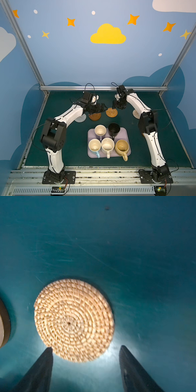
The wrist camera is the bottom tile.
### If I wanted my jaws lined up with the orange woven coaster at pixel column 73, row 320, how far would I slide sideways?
1.1cm to the left.

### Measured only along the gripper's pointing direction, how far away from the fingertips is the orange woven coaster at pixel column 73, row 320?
Approx. 5.2cm.

